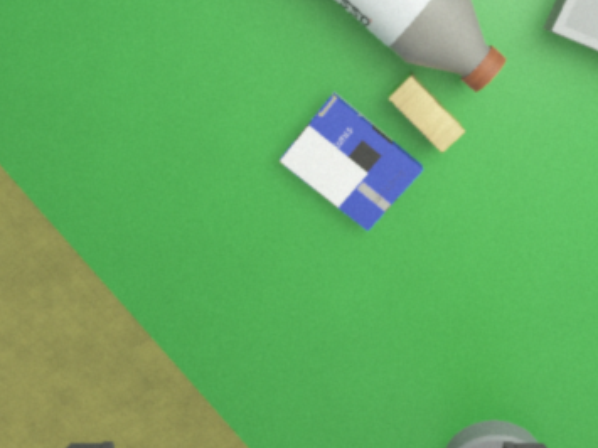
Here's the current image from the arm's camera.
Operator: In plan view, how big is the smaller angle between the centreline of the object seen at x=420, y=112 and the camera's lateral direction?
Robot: around 43°
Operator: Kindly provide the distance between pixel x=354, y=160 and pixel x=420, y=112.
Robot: around 0.062 meters
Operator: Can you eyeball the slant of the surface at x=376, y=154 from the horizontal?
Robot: around 0°
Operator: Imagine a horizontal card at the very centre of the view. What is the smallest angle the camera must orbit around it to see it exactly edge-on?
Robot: around 68°
